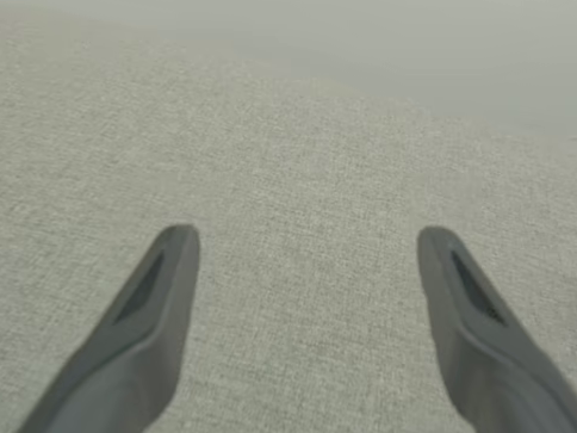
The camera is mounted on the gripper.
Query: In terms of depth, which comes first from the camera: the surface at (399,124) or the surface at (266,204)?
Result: the surface at (266,204)
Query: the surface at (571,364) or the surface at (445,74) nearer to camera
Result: the surface at (571,364)
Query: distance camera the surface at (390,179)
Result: approximately 314mm
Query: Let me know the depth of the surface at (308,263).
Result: approximately 251mm
